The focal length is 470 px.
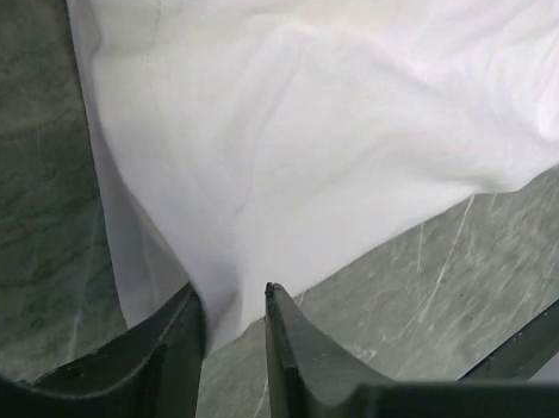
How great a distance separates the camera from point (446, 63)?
209mm

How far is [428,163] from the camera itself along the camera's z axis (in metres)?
0.220

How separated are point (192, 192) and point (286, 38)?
0.057 meters

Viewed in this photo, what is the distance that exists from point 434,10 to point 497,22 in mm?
48

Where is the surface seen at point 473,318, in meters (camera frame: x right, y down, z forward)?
(0.157, 0.089, 0.380)

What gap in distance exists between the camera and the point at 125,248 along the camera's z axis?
0.487ft

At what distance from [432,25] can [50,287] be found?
0.566 ft

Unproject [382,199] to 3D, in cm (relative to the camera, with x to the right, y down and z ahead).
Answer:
(4.6, -0.4, 21.4)

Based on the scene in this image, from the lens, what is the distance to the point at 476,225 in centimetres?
31.1

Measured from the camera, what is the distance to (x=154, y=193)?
14.3 cm

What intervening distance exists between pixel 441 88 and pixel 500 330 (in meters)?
0.312

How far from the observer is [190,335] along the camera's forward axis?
4.52 inches

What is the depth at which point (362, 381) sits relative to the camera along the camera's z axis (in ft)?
0.237

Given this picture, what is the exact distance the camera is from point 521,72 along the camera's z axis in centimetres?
25.5

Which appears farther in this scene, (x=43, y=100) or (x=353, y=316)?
(x=353, y=316)

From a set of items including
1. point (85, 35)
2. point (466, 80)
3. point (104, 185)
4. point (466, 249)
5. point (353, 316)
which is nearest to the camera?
point (85, 35)

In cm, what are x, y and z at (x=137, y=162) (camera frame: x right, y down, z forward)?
(-4.2, -1.4, 13.6)

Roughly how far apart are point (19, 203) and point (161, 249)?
0.152 feet

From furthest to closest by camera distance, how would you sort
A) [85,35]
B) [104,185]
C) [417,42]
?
[417,42] → [104,185] → [85,35]

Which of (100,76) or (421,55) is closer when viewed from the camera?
(100,76)

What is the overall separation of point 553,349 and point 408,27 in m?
0.563

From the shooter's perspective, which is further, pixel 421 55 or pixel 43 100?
pixel 421 55

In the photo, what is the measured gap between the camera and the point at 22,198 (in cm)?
12.2
